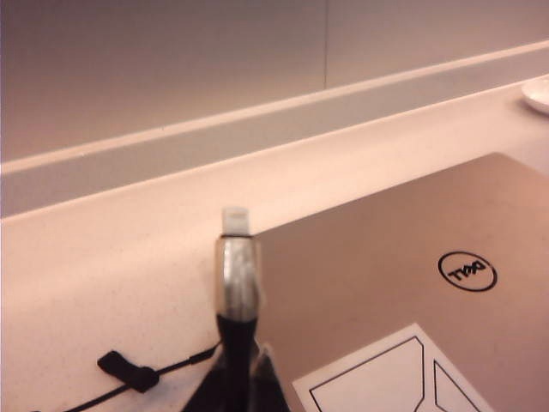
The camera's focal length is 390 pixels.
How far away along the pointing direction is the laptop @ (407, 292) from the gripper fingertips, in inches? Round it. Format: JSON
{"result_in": 6}
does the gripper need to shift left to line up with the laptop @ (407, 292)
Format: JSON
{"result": false}
